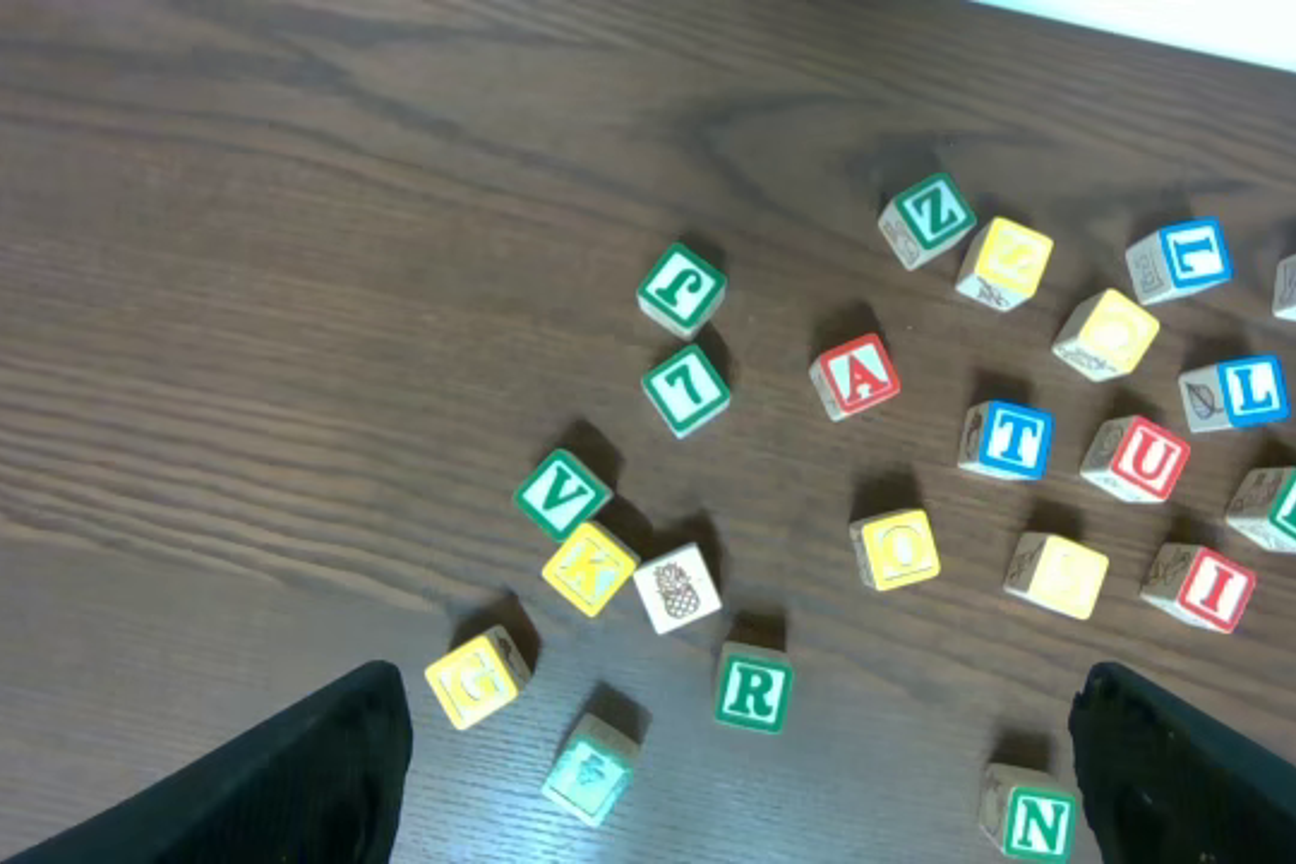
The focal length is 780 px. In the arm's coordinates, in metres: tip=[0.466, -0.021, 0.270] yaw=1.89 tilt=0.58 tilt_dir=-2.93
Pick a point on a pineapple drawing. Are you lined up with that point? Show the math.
Pineapple drawing: at (673, 584)
Where the gripper would land: (689, 579)
Offset right in the image ≈ -0.007 m
Offset up in the image ≈ -0.002 m
Image right, in the arm's axes = (cos(yaw), sin(yaw)) = (cos(1.89), sin(1.89)) = (-0.314, 0.949)
Image up, in the arm's axes = (-sin(yaw), cos(yaw)) = (-0.949, -0.314)
Move = offset right * image right + offset up * image up = -0.007 * (-0.314, 0.949) + (-0.002) * (-0.949, -0.314) = (0.004, -0.006) m
New position = tip + move = (0.466, -0.021) + (0.004, -0.006) = (0.470, -0.027) m
Distance to move = sqrt(0.004^2 + (-0.006)^2) = 0.007 m
Lined up (within 0.02 m)? 0.007 < 0.02, so yes
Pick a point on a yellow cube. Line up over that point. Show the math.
Yellow cube: at (594, 562)
Where the gripper would land: (689, 579)
Offset right in the image ≈ -0.041 m
Offset up in the image ≈ 0.007 m
Image right, in the arm's axes = (cos(yaw), sin(yaw)) = (cos(1.89), sin(1.89)) = (-0.314, 0.949)
Image up, in the arm's axes = (-sin(yaw), cos(yaw)) = (-0.949, -0.314)
Move = offset right * image right + offset up * image up = -0.041 * (-0.314, 0.949) + 0.007 * (-0.949, -0.314) = (0.006, -0.041) m
New position = tip + move = (0.466, -0.021) + (0.006, -0.041) = (0.472, -0.062) m
Distance to move = sqrt(0.006^2 + (-0.041)^2) = 0.041 m
Lined up already (within 0.02 m)? 0.041 >= 0.02, so no
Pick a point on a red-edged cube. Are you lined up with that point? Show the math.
Red-edged cube: at (855, 375)
Where the gripper would land: (689, 579)
Offset right in the image ≈ 0.073 m
Offset up in the image ≈ 0.091 m
Image right, in the arm's axes = (cos(yaw), sin(yaw)) = (cos(1.89), sin(1.89)) = (-0.314, 0.949)
Image up, in the arm's axes = (-sin(yaw), cos(yaw)) = (-0.949, -0.314)
Move = offset right * image right + offset up * image up = 0.073 * (-0.314, 0.949) + 0.091 * (-0.949, -0.314) = (-0.109, 0.041) m
New position = tip + move = (0.466, -0.021) + (-0.109, 0.041) = (0.357, 0.020) m
Distance to move = sqrt((-0.109)^2 + 0.041^2) = 0.116 m
Lined up (within 0.02 m)? 0.116 >= 0.02, so no
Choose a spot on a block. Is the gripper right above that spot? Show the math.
Block: at (1105, 337)
Where the gripper would land: (689, 579)
Offset right in the image ≈ 0.189 m
Offset up in the image ≈ 0.111 m
Image right, in the arm's axes = (cos(yaw), sin(yaw)) = (cos(1.89), sin(1.89)) = (-0.314, 0.949)
Image up, in the arm's axes = (-sin(yaw), cos(yaw)) = (-0.949, -0.314)
Move = offset right * image right + offset up * image up = 0.189 * (-0.314, 0.949) + 0.111 * (-0.949, -0.314) = (-0.165, 0.145) m
New position = tip + move = (0.466, -0.021) + (-0.165, 0.145) = (0.301, 0.124) m
Distance to move = sqrt((-0.165)^2 + 0.145^2) = 0.220 m
Lined up (within 0.02 m)? 0.220 >= 0.02, so no
